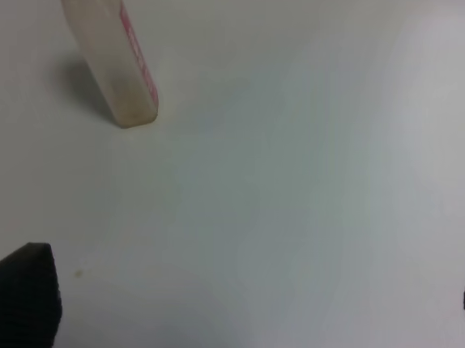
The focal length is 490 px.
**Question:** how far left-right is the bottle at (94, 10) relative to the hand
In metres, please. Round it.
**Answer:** 0.11 to the left

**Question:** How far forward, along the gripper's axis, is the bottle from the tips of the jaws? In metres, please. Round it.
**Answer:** 0.25

